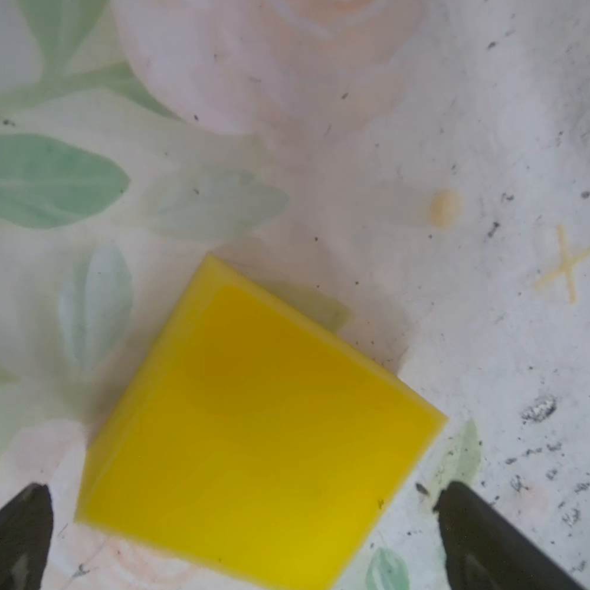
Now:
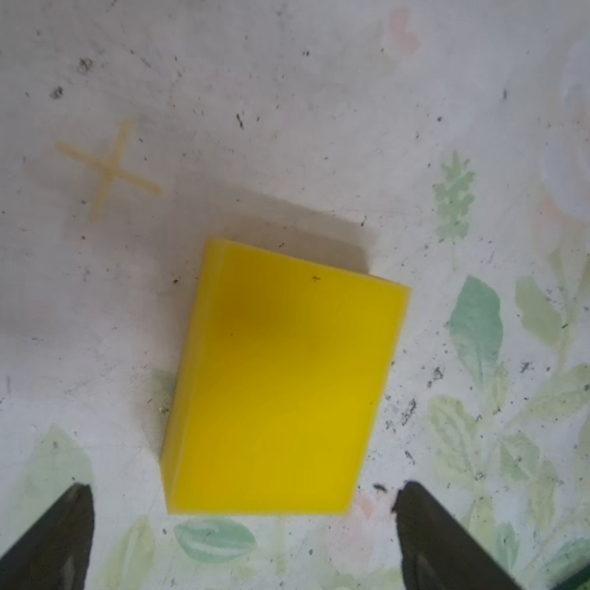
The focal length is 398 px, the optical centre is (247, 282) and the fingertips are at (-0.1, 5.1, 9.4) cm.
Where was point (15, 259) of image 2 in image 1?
[481, 273]
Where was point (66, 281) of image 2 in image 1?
[488, 313]
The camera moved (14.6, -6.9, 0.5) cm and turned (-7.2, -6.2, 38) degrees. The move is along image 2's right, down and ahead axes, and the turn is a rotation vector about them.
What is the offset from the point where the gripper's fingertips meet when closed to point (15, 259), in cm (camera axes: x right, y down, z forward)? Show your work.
In image 1: (481, 273)
Lens distortion: small
With the camera's turn undone = (481, 273) rotated by (7.2, 6.2, -38) degrees = (470, 51)
Disparity in x = 470 - 15 = 455 px
Pixels from centre = 470 - 247 = 223 px
Depth = (focal length * move right - pixels from centre * move ahead) / disparity = (398 * 14.6 - 223 * 0.5) / 455 = (5810.8 - 111.5) / 455 = 5699.3 / 455 = 12.5 cm
Right of the camera = (x - centre x) * depth / focal length = (15 - 247) * 12.5 / 398 = -7.3 cm
Down from the camera = (y - centre y) * depth / focal length = (259 - 282) * 12.5 / 398 = -0.7 cm
Offset = (right, down, depth) - fingertips = (-7.3, -0.7, 12.5) - (-0.1, 5.1, 9.4) = (-7.2, -5.8, 3.1) cm
Would closing now pinch that exact spot? no
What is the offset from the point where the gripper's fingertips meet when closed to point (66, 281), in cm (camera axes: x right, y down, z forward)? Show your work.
In image 1: (488, 313)
Lens distortion: small
With the camera's turn undone = (488, 313) rotated by (7.2, 6.2, -38) degrees = (502, 82)
Disparity in x = 502 - 66 = 436 px
Pixels from centre = 502 - 247 = 255 px
Depth = (focal length * move right - pixels from centre * move ahead) / disparity = (398 * 14.6 - 255 * 0.5) / 436 = (5810.8 - 127.5) / 436 = 5683.3 / 436 = 13.0 cm
Right of the camera = (x - centre x) * depth / focal length = (66 - 247) * 13.0 / 398 = -5.9 cm
Down from the camera = (y - centre y) * depth / focal length = (281 - 282) * 13.0 / 398 = 0.0 cm
Offset = (right, down, depth) - fingertips = (-5.9, 0.0, 13.0) - (-0.1, 5.1, 9.4) = (-5.8, -5.1, 3.6) cm
Would closing now pinch that exact spot? no
